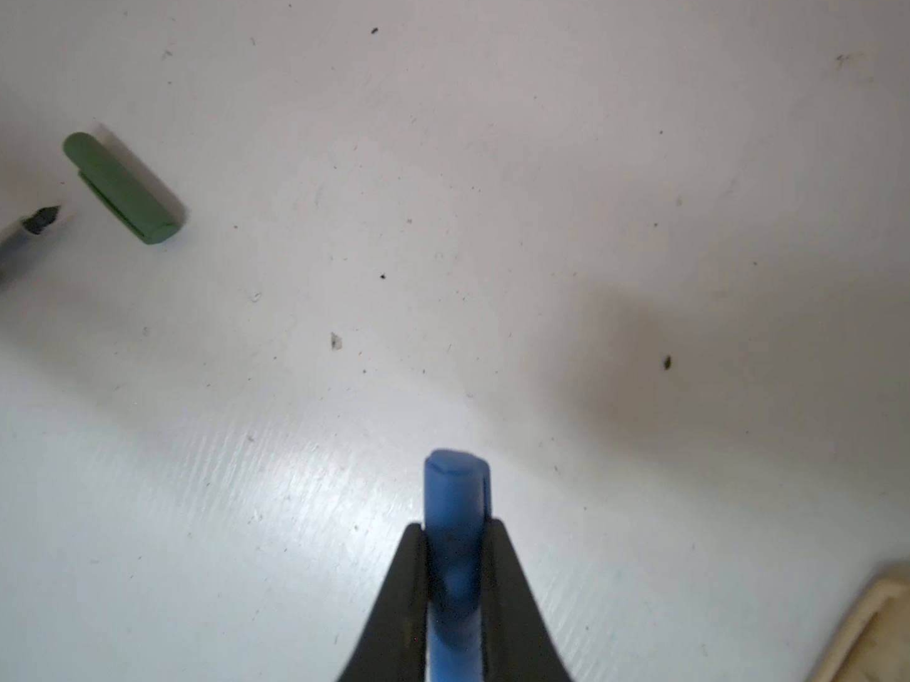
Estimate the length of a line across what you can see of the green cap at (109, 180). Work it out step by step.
True size ≈ 5.8 cm
Edge pixels: (66, 138), (167, 237)
Size in pixels = √((167 - 66)² + (237 - 138)²) = 141 px
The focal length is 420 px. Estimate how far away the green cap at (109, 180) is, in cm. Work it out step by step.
Distance from the camera = focal length · true size / size in pixels = 420 · 5.8 / 141 = 17.3 cm
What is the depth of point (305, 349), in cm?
16.7
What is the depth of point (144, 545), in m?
0.177
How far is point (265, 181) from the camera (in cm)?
17.1
